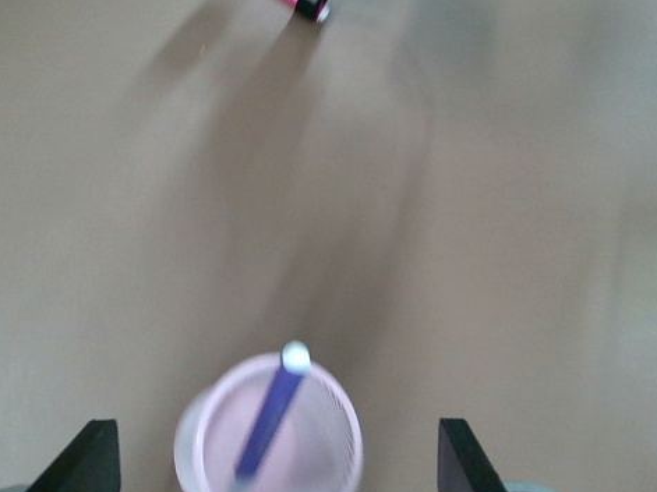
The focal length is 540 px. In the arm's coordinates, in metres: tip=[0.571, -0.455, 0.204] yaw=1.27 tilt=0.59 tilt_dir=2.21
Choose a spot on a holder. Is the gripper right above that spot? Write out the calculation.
Holder: at (268, 471)
Where the gripper would land: (195, 435)
Gap right in the image ≈ 0.048 m
Gap up in the image ≈ -0.021 m
Image right, in the arm's axes = (cos(yaw), sin(yaw)) = (cos(1.27), sin(1.27)) = (0.296, 0.955)
Image up, in the arm's axes = (-sin(yaw), cos(yaw)) = (-0.955, 0.296)
Move = gap right · image right + gap up · image up = 0.048 · (0.296, 0.955) + (-0.021) · (-0.955, 0.296) = (0.034, 0.040) m
Target = tip + move = (0.571, -0.455) + (0.034, 0.040) = (0.605, -0.415) m
Length of the move = √(0.034² + 0.040²) = 0.052 m
Lined up (within 0.02 m)? 0.052 ≥ 0.02, so no
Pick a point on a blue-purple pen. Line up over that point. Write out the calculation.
Blue-purple pen: at (268, 424)
Where the gripper would land: (195, 435)
Gap right in the image ≈ 0.030 m
Gap up in the image ≈ 0.005 m
Image right, in the arm's axes = (cos(yaw), sin(yaw)) = (cos(1.27), sin(1.27)) = (0.296, 0.955)
Image up, in the arm's axes = (-sin(yaw), cos(yaw)) = (-0.955, 0.296)
Move = gap right · image right + gap up · image up = 0.030 · (0.296, 0.955) + 0.005 · (-0.955, 0.296) = (0.004, 0.030) m
Target = tip + move = (0.571, -0.455) + (0.004, 0.030) = (0.575, -0.425) m
Length of the move = √(0.004² + 0.030²) = 0.030 m
Lined up already (within 0.02 m)? 0.030 ≥ 0.02, so no
